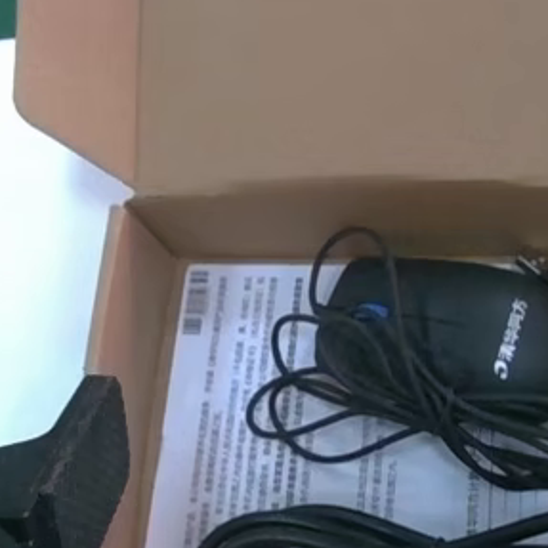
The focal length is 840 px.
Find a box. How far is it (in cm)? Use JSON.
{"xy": [443, 75], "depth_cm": 29.1}
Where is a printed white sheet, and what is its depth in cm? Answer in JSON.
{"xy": [224, 453], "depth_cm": 33.0}
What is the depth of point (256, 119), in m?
0.308
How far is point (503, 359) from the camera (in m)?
0.285
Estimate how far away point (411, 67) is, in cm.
29.5
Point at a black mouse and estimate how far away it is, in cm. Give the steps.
Location: (455, 331)
Opposite edges: (452, 386), (469, 261)
Span in pixels = √((469 − 452)² + (386 − 261)²) = 126 px
Physical span ≈ 4.6 cm
Distance from the camera = focal length × physical span / span in pixels = 840 × 4.6 / 126 = 30.7 cm
